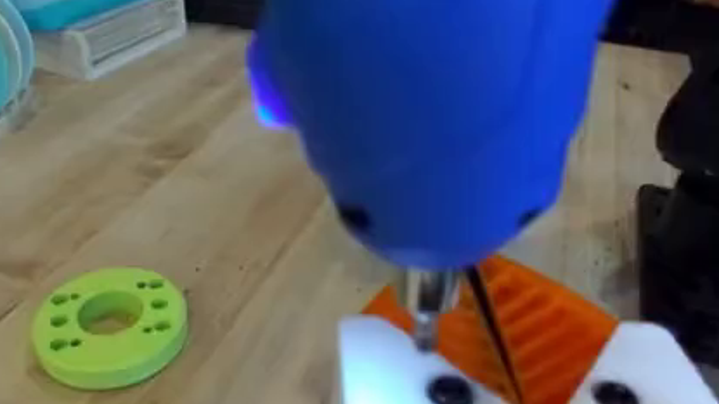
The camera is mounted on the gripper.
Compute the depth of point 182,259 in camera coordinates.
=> The depth is 448 millimetres.
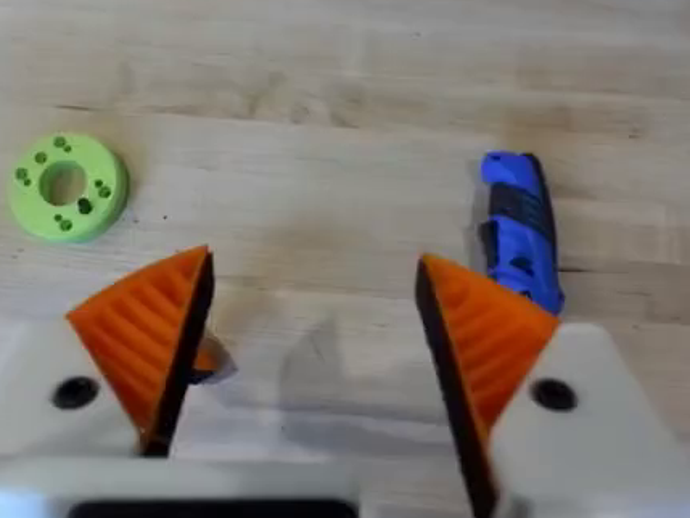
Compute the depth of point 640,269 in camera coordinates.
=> The depth is 473 millimetres.
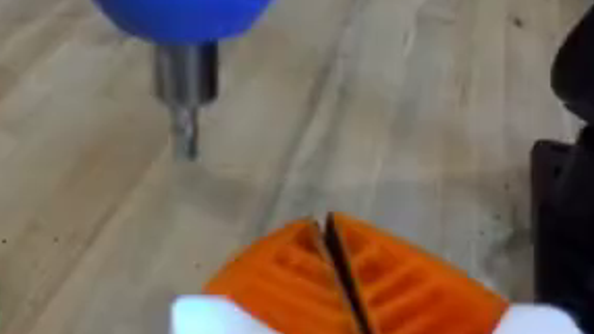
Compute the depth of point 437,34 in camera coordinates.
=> The depth is 759 millimetres.
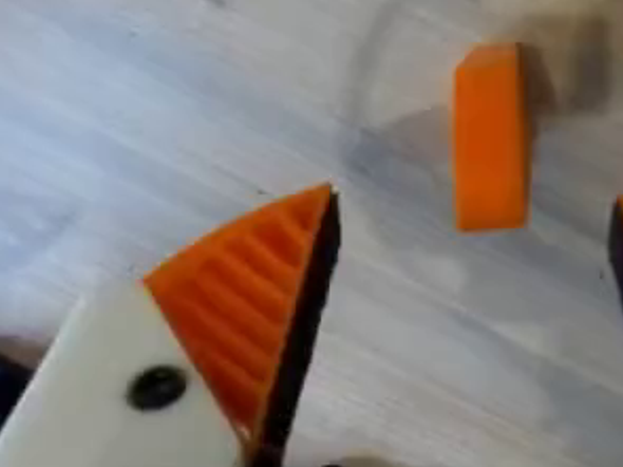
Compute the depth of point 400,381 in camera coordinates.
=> The depth is 340 millimetres.
